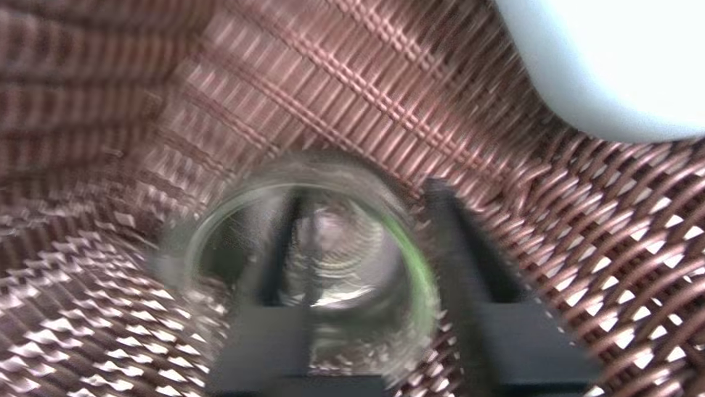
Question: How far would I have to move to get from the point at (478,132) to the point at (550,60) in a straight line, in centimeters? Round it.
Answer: That's roughly 7 cm.

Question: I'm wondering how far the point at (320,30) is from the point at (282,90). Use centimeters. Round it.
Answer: Straight line: 3 cm.

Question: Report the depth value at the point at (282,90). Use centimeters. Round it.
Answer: The point at (282,90) sits about 18 cm away.

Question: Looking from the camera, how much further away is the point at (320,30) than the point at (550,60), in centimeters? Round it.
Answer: That's about 7 cm.

